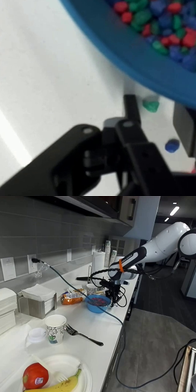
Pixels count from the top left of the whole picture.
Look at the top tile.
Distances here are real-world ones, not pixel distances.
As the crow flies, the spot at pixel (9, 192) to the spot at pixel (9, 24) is 100 mm.
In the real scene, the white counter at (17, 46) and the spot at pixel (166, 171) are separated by 112 mm, point to point.
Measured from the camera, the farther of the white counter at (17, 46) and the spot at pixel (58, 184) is the white counter at (17, 46).
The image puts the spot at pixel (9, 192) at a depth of 89 mm.
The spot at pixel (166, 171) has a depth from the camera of 92 mm.
